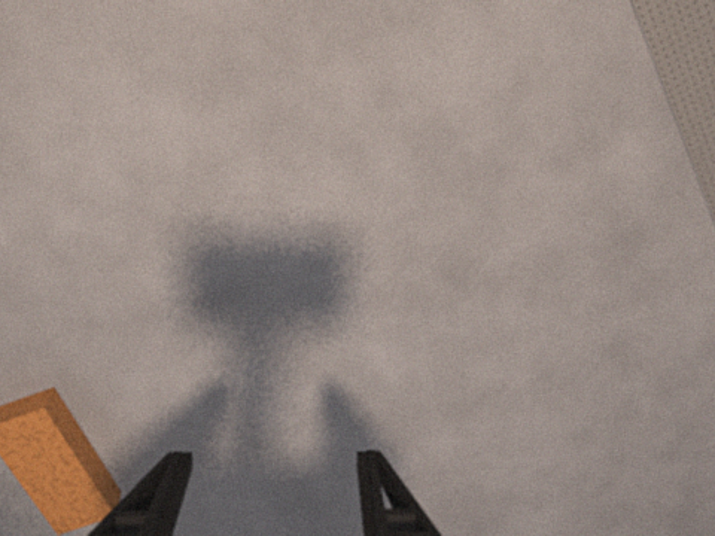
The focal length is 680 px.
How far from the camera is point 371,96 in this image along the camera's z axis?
31.8 cm

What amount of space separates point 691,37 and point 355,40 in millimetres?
937

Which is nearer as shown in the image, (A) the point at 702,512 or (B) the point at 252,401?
(B) the point at 252,401

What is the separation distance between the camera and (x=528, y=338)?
38.7 cm

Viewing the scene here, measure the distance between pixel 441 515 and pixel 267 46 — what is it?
305 mm

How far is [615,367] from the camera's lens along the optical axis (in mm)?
403

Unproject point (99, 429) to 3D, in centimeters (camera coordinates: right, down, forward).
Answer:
(-14.5, 9.1, 37.5)

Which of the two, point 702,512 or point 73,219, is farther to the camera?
point 702,512

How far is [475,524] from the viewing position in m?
0.442

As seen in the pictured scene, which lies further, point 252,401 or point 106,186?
point 252,401

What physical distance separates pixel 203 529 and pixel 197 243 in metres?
0.191

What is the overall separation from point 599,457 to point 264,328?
230 millimetres

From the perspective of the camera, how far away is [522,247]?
0.362 meters

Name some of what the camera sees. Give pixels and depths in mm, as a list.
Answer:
- box [52, 460]: 355 mm

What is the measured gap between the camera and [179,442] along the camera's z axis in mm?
386

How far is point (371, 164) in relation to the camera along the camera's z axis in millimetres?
332

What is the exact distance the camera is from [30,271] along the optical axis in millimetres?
332

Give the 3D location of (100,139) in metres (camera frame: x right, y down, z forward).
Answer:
(-0.119, -0.060, 0.310)
